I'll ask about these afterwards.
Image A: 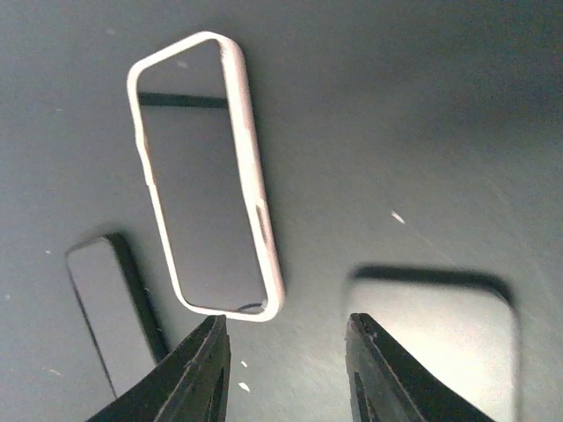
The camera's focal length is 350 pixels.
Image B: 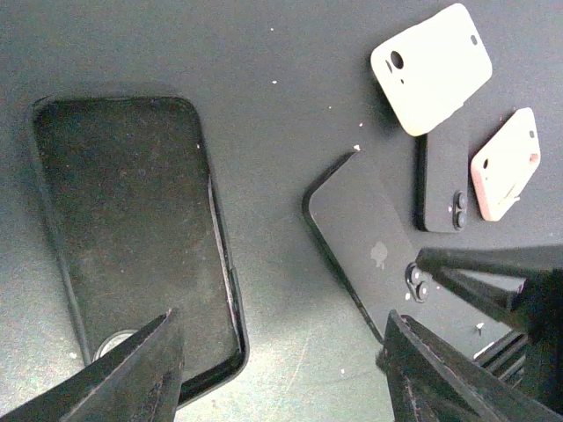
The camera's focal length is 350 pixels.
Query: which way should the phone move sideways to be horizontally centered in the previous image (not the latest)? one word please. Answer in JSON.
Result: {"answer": "right"}
